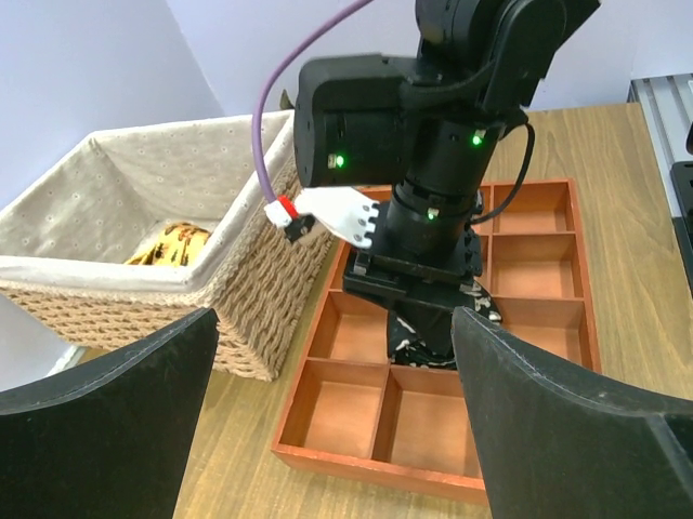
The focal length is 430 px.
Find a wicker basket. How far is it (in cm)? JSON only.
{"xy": [100, 303], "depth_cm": 43.9}
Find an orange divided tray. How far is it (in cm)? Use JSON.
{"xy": [364, 418], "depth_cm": 40.5}
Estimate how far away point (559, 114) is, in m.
0.646
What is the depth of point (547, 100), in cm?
69.2
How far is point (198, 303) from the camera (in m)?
0.361
